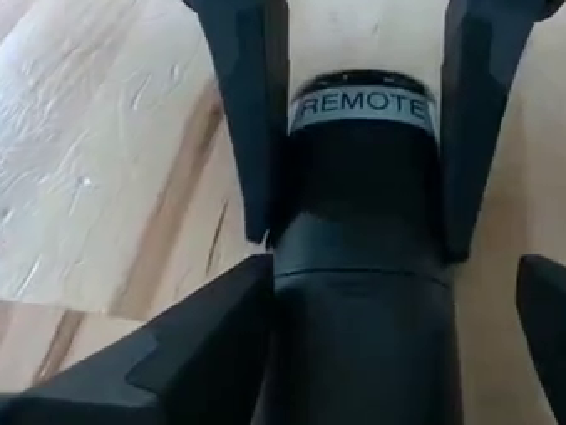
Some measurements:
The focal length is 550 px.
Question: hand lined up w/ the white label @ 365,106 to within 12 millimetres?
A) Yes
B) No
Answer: B)

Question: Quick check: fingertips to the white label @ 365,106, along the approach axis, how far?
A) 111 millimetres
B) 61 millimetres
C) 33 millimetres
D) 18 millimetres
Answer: C)

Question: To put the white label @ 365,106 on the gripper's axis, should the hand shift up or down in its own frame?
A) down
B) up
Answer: B)

